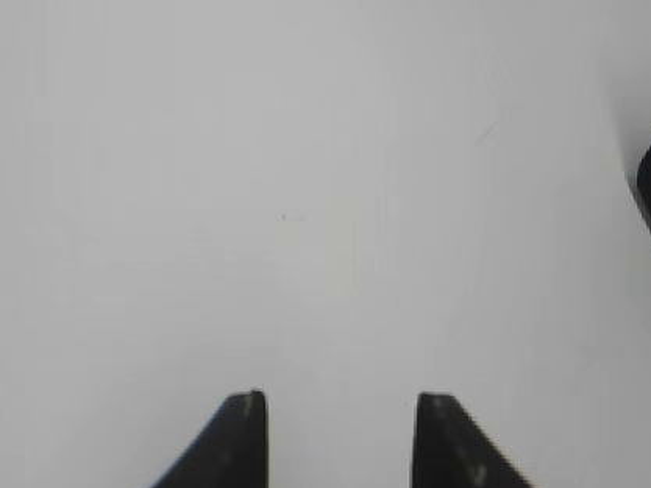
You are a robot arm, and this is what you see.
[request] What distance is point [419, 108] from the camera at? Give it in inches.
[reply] About 18.8 in
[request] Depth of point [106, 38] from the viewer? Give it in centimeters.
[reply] About 51.1 cm
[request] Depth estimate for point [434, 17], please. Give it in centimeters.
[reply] About 55.3 cm
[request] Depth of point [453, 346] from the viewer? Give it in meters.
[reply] About 0.356 m
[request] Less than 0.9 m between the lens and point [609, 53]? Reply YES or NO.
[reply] YES
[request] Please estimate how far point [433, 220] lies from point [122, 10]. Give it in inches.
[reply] About 10.9 in
